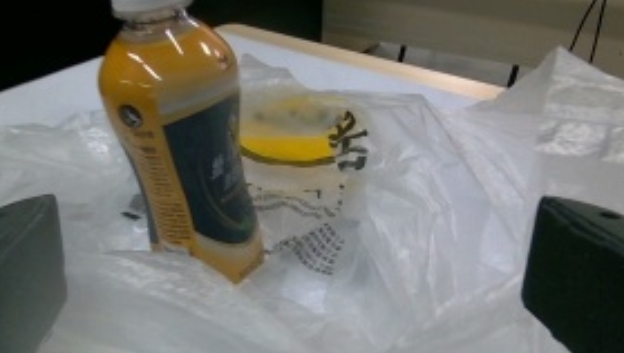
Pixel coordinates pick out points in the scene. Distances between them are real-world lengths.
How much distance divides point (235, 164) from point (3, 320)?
0.158 meters

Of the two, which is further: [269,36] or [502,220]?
[269,36]

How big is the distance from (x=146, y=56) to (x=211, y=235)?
87mm

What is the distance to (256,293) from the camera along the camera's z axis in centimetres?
24.4

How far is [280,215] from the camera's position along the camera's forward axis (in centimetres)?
28.0

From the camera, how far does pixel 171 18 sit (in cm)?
17.9

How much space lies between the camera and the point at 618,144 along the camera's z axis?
337mm

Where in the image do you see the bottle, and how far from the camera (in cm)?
(184, 123), 18.6 cm

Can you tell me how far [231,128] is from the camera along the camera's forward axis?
0.680 ft

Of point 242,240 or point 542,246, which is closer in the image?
point 542,246

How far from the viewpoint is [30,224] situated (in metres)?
0.073

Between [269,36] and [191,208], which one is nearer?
[191,208]

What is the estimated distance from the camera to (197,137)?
19.2 cm

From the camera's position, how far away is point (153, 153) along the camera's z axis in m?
0.193

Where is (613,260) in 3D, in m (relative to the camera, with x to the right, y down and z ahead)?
(0.041, 0.011, 0.072)

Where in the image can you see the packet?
(300,153)

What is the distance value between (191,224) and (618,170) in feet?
0.863

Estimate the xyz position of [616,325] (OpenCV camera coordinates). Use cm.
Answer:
(4.1, 2.1, 7.2)

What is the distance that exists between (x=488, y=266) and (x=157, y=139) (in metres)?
0.178
